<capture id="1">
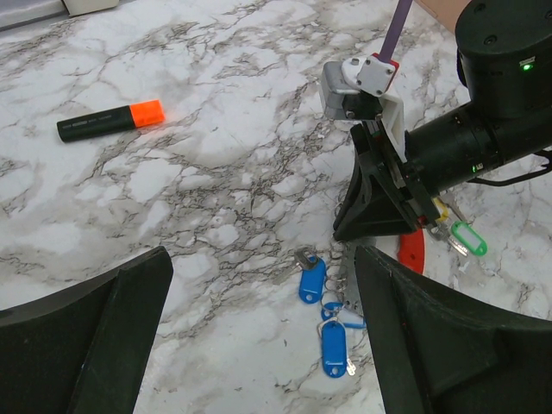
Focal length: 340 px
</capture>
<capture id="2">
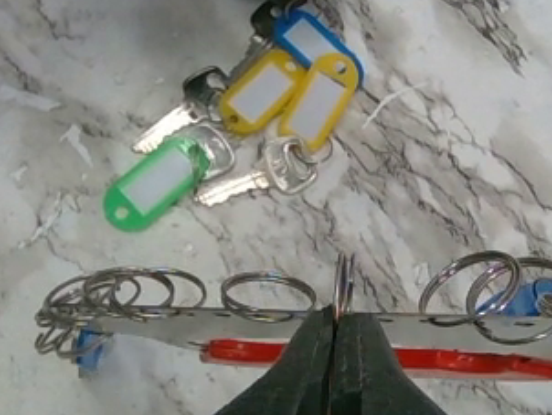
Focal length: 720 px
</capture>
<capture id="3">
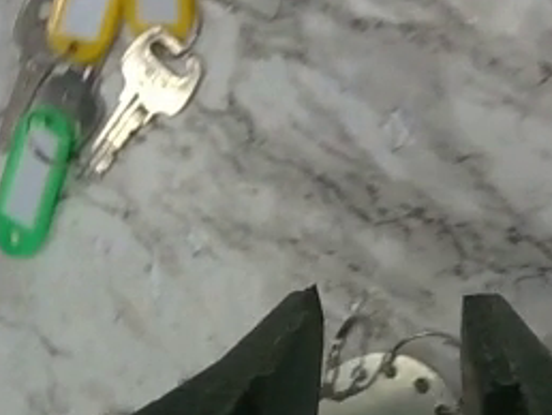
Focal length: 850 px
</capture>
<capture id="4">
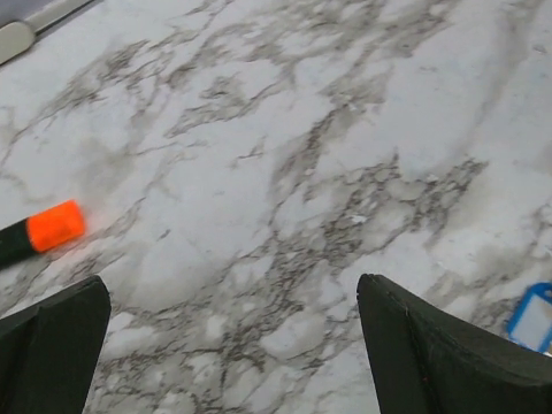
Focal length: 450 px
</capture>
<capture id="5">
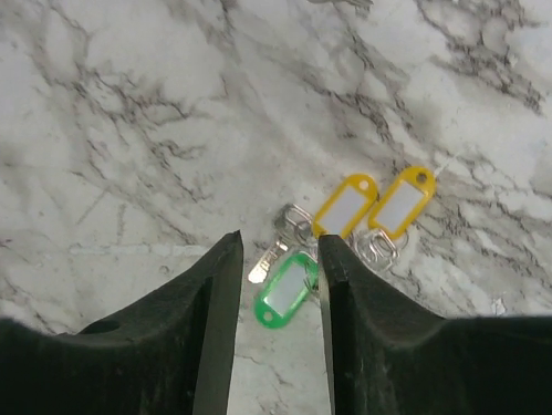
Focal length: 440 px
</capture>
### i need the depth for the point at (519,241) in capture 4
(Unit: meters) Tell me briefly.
Roughly 0.274 meters.

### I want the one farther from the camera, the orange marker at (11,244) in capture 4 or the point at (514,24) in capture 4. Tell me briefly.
The point at (514,24) in capture 4 sits farther back.

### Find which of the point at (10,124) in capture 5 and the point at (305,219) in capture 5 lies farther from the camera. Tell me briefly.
The farther one is the point at (10,124) in capture 5.

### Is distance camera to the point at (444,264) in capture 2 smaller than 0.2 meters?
no

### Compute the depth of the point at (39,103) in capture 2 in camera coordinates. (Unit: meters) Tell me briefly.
Close to 0.318 meters.

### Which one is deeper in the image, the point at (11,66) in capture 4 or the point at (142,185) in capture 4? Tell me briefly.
The more distant is the point at (11,66) in capture 4.

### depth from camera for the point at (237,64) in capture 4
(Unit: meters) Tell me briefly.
0.356 meters, roughly.

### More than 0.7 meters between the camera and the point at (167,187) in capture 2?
no

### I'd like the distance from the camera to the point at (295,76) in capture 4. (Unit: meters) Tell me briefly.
The point at (295,76) in capture 4 sits about 0.344 meters away.

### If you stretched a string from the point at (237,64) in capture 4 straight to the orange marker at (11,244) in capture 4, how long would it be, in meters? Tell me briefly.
roughly 0.211 meters

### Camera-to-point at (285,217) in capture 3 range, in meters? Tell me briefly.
Approximately 0.241 meters.

